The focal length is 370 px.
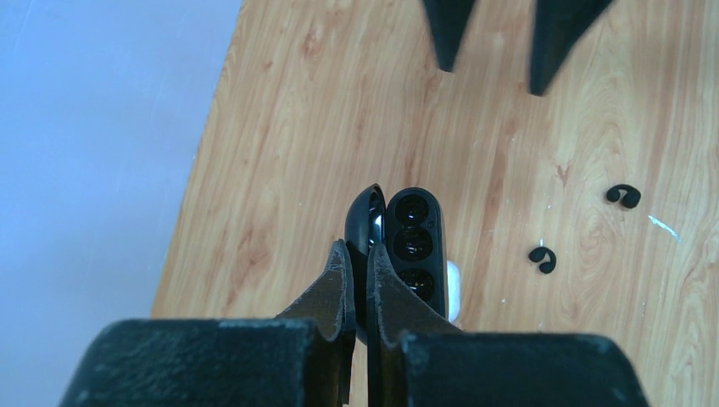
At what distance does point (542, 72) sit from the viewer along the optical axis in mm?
178

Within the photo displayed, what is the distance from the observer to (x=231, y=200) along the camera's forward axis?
20.46 inches

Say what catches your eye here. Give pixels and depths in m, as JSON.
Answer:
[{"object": "open black case", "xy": [414, 242], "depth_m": 0.152}]

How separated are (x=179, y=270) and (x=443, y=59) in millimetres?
482

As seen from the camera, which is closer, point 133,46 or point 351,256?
point 351,256

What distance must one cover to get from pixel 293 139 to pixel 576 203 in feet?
1.152

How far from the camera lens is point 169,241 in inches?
21.48

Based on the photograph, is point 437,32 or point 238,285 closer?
point 437,32

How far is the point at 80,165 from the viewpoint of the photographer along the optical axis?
0.421 metres

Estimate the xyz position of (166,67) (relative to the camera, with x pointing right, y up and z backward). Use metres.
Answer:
(-0.271, 0.190, -0.494)

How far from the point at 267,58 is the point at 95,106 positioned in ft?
0.767

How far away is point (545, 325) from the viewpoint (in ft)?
1.173

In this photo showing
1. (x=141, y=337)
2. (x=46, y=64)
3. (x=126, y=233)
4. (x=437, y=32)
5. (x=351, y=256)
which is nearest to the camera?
(x=141, y=337)

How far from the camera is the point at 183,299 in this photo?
51.7 centimetres

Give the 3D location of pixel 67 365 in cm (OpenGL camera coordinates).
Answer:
(-36.8, -19.5, -44.7)

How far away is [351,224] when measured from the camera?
14.5cm

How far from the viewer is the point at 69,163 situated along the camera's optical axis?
41.0 cm

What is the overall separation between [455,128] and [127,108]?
1.336ft
